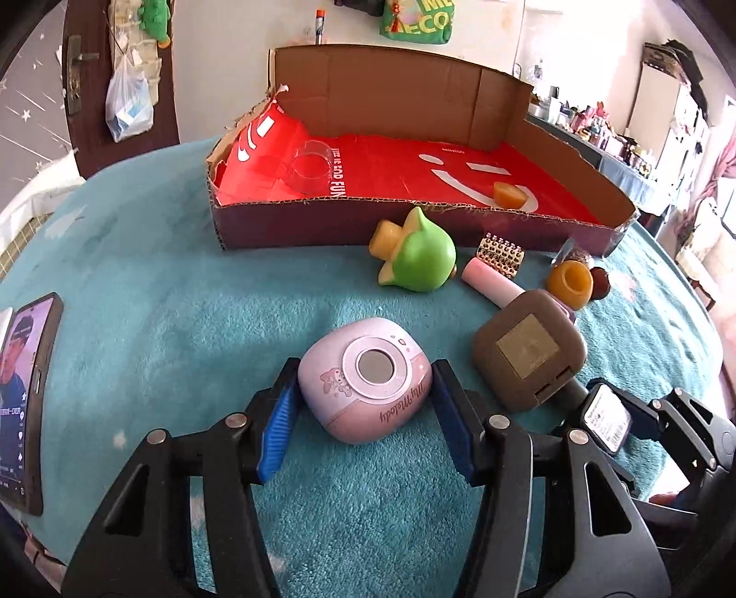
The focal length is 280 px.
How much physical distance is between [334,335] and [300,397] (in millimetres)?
30

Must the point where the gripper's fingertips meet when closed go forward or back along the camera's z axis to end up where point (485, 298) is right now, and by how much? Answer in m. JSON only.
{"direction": "forward", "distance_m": 0.033}

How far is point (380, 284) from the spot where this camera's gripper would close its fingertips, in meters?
0.052

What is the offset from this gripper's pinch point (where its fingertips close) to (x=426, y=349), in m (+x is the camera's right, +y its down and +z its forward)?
(0.030, -0.007, 0.005)

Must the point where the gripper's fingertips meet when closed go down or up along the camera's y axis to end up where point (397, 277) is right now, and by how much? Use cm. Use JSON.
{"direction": "up", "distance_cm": 4.3}

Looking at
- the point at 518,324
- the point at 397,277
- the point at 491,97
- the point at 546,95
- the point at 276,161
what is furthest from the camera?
the point at 546,95

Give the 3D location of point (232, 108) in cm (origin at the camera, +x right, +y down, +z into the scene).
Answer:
(-64.2, -89.8, 105.0)

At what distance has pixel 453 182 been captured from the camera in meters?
0.269

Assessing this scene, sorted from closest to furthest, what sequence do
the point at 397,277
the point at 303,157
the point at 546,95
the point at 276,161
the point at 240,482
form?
the point at 240,482
the point at 397,277
the point at 276,161
the point at 303,157
the point at 546,95

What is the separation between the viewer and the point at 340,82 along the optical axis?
0.296 meters

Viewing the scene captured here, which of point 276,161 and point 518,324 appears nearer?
point 518,324

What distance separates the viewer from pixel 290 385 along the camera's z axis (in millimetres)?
98

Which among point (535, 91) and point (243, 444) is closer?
point (243, 444)

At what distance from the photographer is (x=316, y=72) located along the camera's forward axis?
0.281 m

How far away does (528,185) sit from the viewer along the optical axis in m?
0.310

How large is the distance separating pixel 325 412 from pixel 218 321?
0.263ft

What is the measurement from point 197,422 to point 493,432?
0.114 m

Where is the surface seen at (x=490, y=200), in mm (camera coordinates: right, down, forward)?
(126, -94, 256)

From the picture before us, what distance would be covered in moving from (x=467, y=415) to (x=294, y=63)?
15.81 inches

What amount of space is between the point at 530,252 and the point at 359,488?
213mm

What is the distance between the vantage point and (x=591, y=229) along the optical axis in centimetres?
17.8

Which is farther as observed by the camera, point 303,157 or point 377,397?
point 303,157

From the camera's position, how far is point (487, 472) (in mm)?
62

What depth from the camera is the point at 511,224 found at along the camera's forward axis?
0.172 meters

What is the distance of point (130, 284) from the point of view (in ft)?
0.474

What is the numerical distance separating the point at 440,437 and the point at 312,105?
390 mm

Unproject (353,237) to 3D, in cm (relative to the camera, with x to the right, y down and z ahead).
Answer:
(-0.8, -3.5, 17.7)
